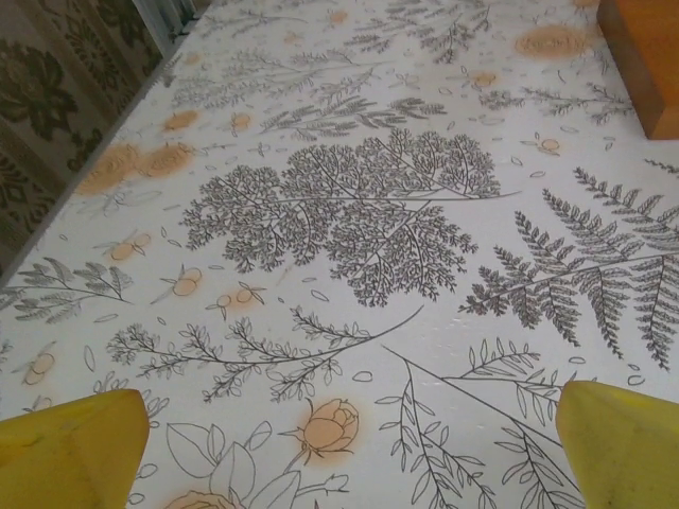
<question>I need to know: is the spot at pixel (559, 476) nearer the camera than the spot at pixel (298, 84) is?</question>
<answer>Yes.</answer>
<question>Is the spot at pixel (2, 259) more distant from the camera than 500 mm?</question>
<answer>No.</answer>
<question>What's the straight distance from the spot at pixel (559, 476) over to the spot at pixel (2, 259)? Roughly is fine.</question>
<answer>Looks like 344 mm.</answer>
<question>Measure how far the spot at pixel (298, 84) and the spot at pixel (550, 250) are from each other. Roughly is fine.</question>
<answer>approx 190 mm</answer>
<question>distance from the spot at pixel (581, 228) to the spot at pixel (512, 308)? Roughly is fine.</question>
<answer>Close to 48 mm.</answer>
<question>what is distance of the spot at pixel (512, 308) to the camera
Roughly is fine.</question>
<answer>Roughly 152 mm from the viewpoint.</answer>
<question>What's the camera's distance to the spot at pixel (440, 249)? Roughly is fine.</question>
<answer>173 mm from the camera.</answer>
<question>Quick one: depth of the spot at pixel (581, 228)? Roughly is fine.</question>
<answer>Its depth is about 166 mm.</answer>
